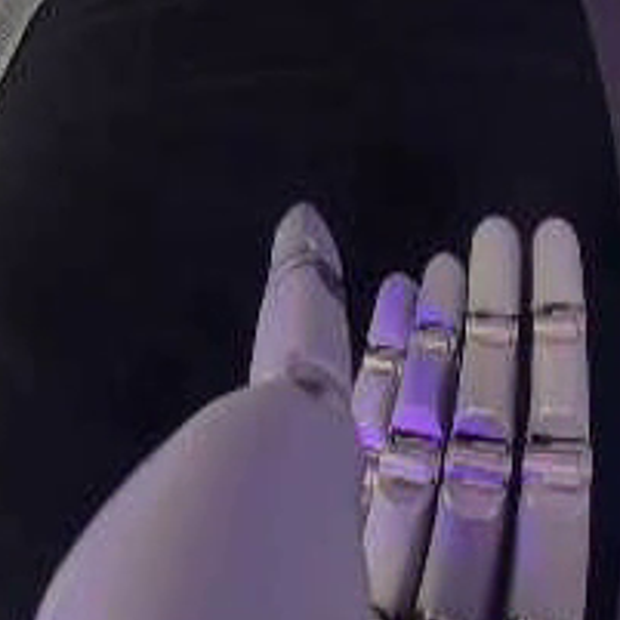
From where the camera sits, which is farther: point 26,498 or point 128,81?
point 128,81

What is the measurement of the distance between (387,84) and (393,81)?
0.45 inches

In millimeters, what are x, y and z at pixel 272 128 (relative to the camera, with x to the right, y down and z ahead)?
(-58, -245, 686)

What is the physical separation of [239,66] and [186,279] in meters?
0.368

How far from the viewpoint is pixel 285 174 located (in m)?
0.648

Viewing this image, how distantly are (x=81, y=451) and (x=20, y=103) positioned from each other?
2.896 feet

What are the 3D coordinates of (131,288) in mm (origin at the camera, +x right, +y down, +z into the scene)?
(-291, -33, 652)

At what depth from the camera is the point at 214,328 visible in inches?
23.74

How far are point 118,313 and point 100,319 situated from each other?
3.9cm

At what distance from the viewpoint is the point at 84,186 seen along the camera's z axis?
0.762 metres

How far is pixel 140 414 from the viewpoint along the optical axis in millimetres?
577

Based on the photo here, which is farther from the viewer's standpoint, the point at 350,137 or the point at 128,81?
the point at 128,81

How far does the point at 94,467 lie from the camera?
1.852ft

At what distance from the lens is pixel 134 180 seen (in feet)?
2.399

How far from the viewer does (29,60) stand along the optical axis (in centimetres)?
103.7

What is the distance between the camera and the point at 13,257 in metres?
0.752

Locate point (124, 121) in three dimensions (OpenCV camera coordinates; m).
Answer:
(-0.375, -0.322, 0.795)

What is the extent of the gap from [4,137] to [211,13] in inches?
24.53

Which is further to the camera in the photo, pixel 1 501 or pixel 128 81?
pixel 128 81

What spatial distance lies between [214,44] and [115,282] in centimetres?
44.9

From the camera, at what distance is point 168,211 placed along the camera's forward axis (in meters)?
0.686
